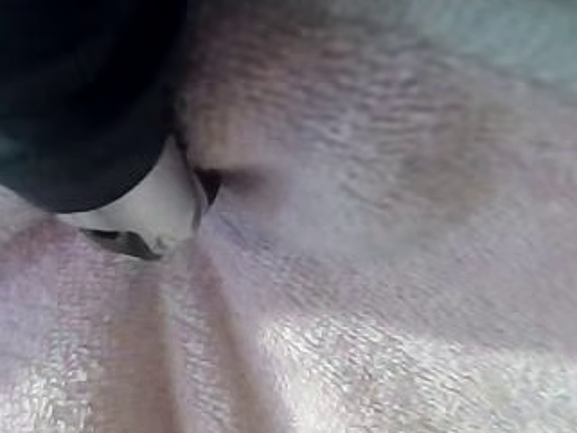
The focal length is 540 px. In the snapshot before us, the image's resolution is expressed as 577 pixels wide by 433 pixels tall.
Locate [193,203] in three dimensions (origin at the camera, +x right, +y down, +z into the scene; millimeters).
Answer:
(-17, -2, 94)

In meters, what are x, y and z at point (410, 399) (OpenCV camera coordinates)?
(0.022, 0.034, 0.110)

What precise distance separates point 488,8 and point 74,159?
3.53 inches

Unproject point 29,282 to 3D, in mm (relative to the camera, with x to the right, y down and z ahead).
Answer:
(-46, 12, 91)

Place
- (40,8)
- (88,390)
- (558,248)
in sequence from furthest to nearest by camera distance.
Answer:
(558,248) → (88,390) → (40,8)

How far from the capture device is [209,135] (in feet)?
0.319

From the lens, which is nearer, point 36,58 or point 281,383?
point 36,58

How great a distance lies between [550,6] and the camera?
0.127m

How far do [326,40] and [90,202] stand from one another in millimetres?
54

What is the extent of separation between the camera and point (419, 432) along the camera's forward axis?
10.9 cm

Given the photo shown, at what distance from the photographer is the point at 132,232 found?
87mm

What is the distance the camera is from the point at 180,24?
0.259ft

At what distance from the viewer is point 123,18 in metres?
0.060

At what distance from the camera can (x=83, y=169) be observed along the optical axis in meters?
0.075

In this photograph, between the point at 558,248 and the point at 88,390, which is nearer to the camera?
the point at 88,390

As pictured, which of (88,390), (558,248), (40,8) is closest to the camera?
(40,8)

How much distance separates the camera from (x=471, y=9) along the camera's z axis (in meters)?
0.117

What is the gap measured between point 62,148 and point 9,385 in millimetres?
51

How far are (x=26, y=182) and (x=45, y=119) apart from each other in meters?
0.016

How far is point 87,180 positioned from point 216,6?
41 mm

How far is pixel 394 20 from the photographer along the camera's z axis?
10.9 centimetres

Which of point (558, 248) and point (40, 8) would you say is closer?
point (40, 8)

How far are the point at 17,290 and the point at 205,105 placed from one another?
1.89 inches
